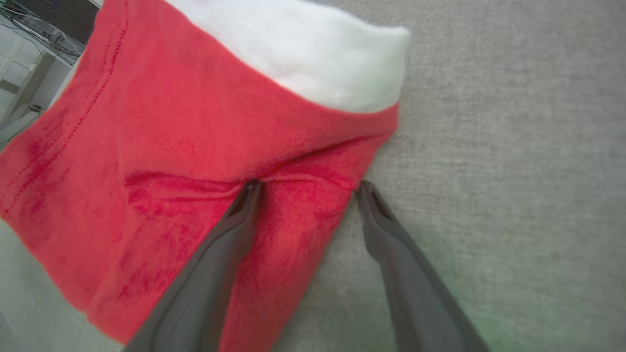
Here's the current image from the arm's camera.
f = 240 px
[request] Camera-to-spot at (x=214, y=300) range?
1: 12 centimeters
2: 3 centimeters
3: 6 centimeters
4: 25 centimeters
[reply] 3: 6 centimeters
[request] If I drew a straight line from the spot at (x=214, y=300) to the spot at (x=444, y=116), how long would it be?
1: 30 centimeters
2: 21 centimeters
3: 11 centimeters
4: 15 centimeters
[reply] 3: 11 centimeters
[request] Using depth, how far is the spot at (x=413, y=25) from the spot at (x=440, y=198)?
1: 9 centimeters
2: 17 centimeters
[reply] 1: 9 centimeters
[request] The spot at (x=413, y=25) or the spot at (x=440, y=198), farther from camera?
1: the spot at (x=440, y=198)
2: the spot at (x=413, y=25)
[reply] 2: the spot at (x=413, y=25)
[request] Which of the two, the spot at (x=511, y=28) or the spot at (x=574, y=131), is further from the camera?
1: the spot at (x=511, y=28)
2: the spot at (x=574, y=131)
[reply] 1: the spot at (x=511, y=28)
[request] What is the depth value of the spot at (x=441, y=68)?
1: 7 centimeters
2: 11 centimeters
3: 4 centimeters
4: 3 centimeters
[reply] 2: 11 centimeters
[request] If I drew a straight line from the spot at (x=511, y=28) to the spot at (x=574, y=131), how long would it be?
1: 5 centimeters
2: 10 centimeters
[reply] 1: 5 centimeters
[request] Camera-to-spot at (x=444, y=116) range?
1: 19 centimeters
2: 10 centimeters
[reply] 2: 10 centimeters
